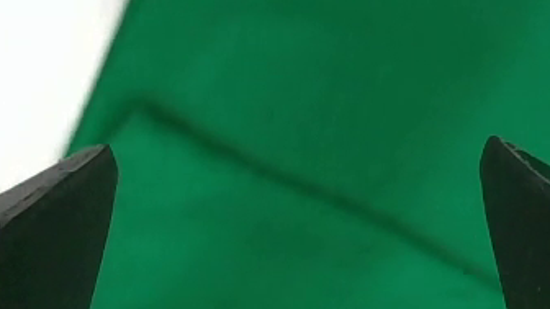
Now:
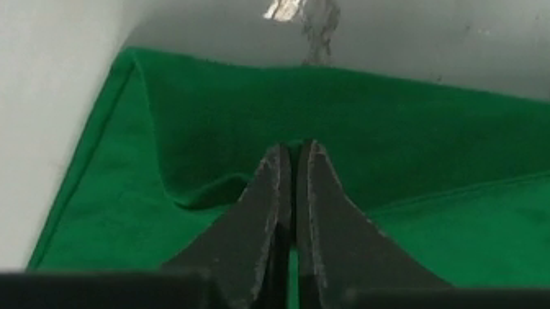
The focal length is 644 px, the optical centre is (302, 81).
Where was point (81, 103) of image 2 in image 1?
out of view
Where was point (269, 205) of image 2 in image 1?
on the gripper
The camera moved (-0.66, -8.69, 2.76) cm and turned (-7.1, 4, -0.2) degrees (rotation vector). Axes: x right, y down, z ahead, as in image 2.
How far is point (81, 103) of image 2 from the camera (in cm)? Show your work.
Match in image 1: out of view, so can't triangulate
Depth by eye: about 18.9 cm
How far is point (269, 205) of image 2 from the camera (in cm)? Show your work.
Match in image 1: it moves with the camera, so can't triangulate
Depth by eye: about 10.3 cm
